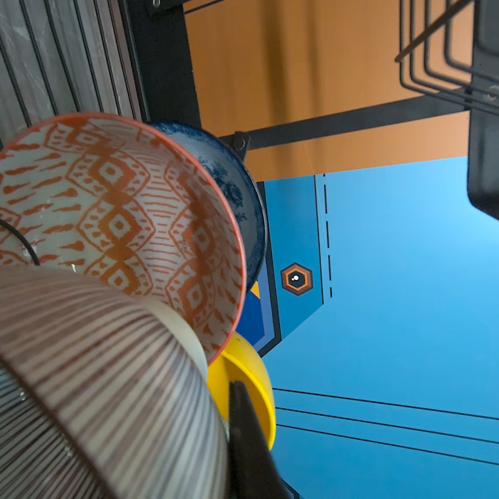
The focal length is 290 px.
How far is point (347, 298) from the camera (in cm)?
40.0
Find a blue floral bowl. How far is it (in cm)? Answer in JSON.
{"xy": [229, 171], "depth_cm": 16.8}
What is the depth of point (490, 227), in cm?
32.3
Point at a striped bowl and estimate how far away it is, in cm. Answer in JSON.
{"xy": [47, 353], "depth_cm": 5.0}
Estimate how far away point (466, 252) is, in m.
0.337
